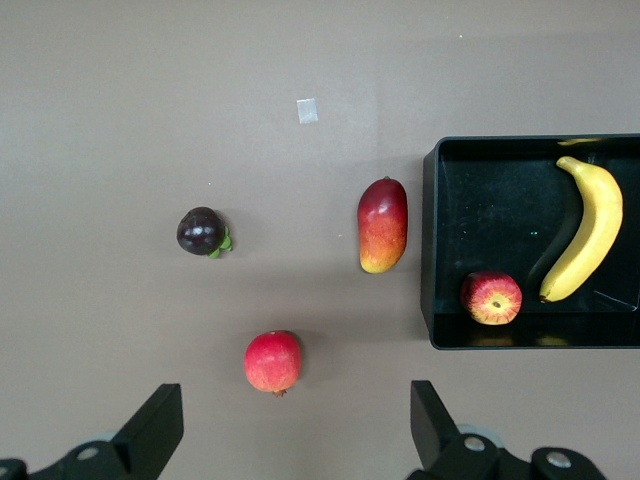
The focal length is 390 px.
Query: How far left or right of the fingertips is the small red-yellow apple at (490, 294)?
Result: right by 21.5 cm
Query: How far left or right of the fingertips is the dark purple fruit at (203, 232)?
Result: left by 13.9 cm
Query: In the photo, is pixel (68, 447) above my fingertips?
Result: no
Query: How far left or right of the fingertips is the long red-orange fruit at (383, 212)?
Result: right by 8.2 cm
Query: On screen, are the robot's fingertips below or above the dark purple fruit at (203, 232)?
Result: below
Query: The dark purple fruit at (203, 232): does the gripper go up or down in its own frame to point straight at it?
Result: up
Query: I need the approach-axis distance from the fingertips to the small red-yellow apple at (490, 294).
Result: approximately 30.9 cm
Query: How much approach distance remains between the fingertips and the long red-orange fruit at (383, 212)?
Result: approximately 31.1 cm
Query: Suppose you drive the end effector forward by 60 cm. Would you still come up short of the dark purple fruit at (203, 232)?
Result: no
